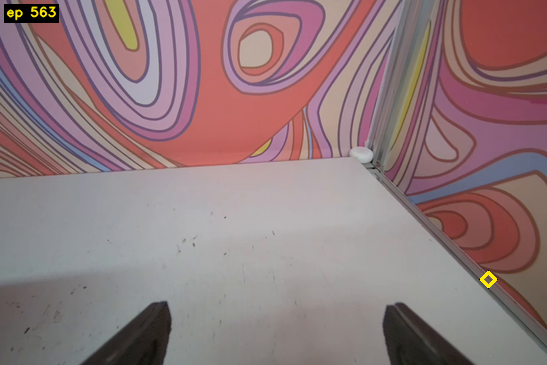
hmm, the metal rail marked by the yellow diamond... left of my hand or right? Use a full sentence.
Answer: The metal rail marked by the yellow diamond lies to the gripper's right.
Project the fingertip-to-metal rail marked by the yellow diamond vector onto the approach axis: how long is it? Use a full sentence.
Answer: Projected onto the approach axis, the distance from the fingertips to the metal rail marked by the yellow diamond comes to 13.5 centimetres.
